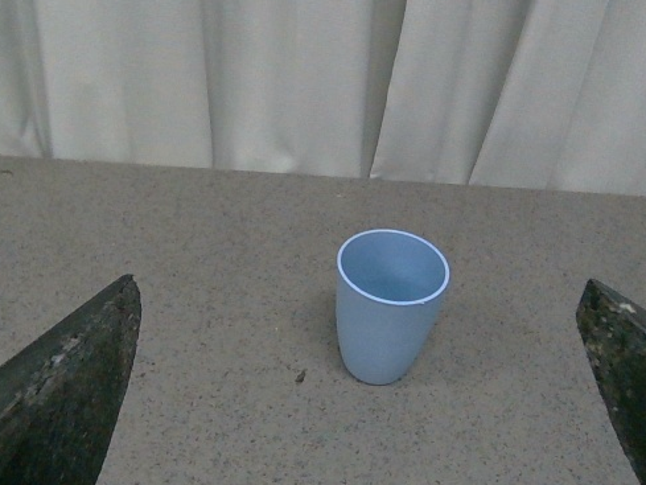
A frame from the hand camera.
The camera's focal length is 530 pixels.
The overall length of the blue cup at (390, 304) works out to 117 millimetres.
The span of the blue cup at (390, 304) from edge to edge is 73 millimetres.
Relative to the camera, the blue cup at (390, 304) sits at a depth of 343 millimetres.
